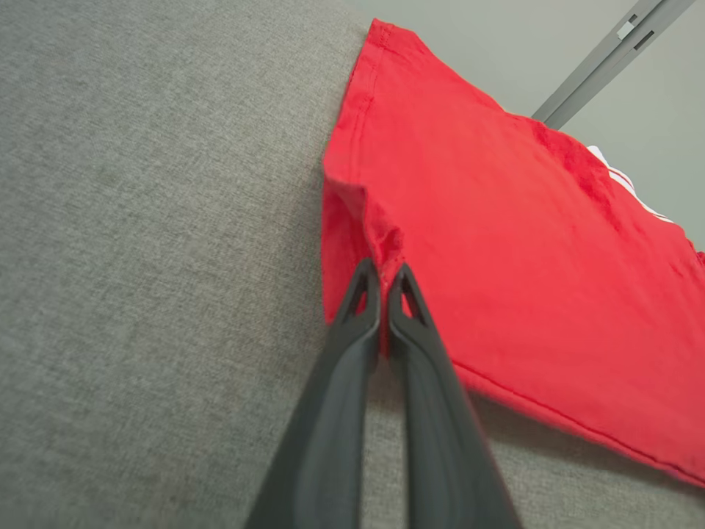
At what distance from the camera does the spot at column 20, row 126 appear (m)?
0.124 meters, roughly.
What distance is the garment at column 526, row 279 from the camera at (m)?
Approximately 0.188 meters.
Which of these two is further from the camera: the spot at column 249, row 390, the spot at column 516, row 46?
It would be the spot at column 516, row 46.
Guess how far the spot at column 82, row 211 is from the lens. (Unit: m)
Around 0.119 meters.
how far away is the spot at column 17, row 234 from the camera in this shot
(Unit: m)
Estimated at 0.109 meters.
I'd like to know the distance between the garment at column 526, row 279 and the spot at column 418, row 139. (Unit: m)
0.102 meters or so.
